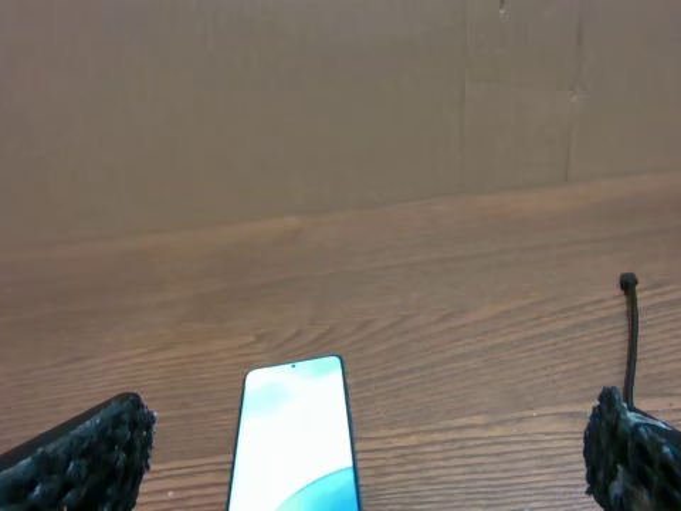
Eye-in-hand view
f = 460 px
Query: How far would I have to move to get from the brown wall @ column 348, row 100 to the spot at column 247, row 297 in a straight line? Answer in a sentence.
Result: The 3D distance between the brown wall @ column 348, row 100 and the spot at column 247, row 297 comes to 27.3 centimetres.
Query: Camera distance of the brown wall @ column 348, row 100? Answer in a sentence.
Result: The camera is separated from the brown wall @ column 348, row 100 by 56.8 centimetres.
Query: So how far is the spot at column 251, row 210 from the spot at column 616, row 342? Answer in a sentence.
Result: As the crow flies, the spot at column 251, row 210 to the spot at column 616, row 342 is 46.0 centimetres.
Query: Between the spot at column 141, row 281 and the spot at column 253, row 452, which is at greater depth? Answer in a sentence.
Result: Comparing how far the spot at column 141, row 281 and the spot at column 253, row 452 are from the camera, the farther is the spot at column 141, row 281.
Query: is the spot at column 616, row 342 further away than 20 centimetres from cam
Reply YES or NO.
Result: YES
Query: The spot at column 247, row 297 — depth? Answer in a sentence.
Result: By my estimate, the spot at column 247, row 297 is 46.7 centimetres from the camera.
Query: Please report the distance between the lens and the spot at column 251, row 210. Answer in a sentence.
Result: Seen from the camera, the spot at column 251, row 210 lies at a depth of 63.1 centimetres.
